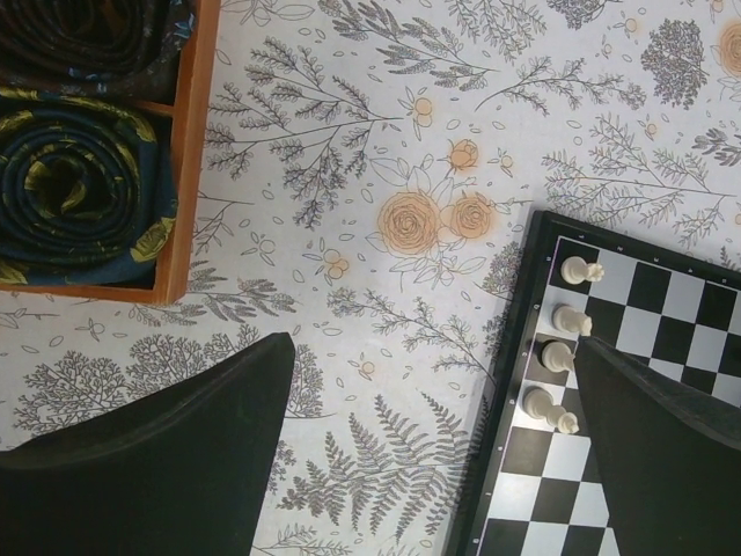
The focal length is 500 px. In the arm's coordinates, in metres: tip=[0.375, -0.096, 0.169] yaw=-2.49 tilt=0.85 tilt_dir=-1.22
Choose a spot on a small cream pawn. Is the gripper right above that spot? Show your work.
Small cream pawn: at (579, 271)
Where the gripper would land: (354, 296)
Offset right in the image ≈ 0.139 m
Offset up in the image ≈ 0.014 m
Image right, in the arm's axes = (cos(yaw), sin(yaw)) = (cos(-2.49), sin(-2.49)) = (-0.795, -0.606)
Image up, in the arm's axes = (-sin(yaw), cos(yaw)) = (0.606, -0.795)
Move = offset right · image right + offset up · image up = 0.139 · (-0.795, -0.606) + 0.014 · (0.606, -0.795) = (-0.102, -0.095) m
New position = tip + move = (0.375, -0.096) + (-0.102, -0.095) = (0.273, -0.191) m
Distance to move = √((-0.102)² + (-0.095)²) = 0.139 m
Lined up (within 0.02 m)? 0.139 ≥ 0.02, so no
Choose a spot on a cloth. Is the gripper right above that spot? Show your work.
Cloth: at (67, 203)
Where the gripper would land: (354, 296)
Offset right in the image ≈ -0.133 m
Offset up in the image ≈ 0.050 m
Image right, in the arm's axes = (cos(yaw), sin(yaw)) = (cos(-2.49), sin(-2.49)) = (-0.795, -0.606)
Image up, in the arm's axes = (-sin(yaw), cos(yaw)) = (0.606, -0.795)
Move = offset right · image right + offset up · image up = -0.133 · (-0.795, -0.606) + 0.050 · (0.606, -0.795) = (0.136, 0.041) m
New position = tip + move = (0.375, -0.096) + (0.136, 0.041) = (0.511, -0.055) m
Distance to move = √(0.136² + 0.041²) = 0.142 m
Lined up (within 0.02 m)? 0.142 ≥ 0.02, so no
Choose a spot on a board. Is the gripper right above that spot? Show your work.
Board: at (677, 309)
Where the gripper would land: (354, 296)
Offset right in the image ≈ 0.228 m
Offset up in the image ≈ -0.014 m
Image right, in the arm's axes = (cos(yaw), sin(yaw)) = (cos(-2.49), sin(-2.49)) = (-0.795, -0.606)
Image up, in the arm's axes = (-sin(yaw), cos(yaw)) = (0.606, -0.795)
Move = offset right · image right + offset up · image up = 0.228 · (-0.795, -0.606) + (-0.014) · (0.606, -0.795) = (-0.190, -0.127) m
New position = tip + move = (0.375, -0.096) + (-0.190, -0.127) = (0.185, -0.223) m
Distance to move = √((-0.190)² + (-0.127)²) = 0.229 m
Lined up (within 0.02 m)? 0.229 ≥ 0.02, so no
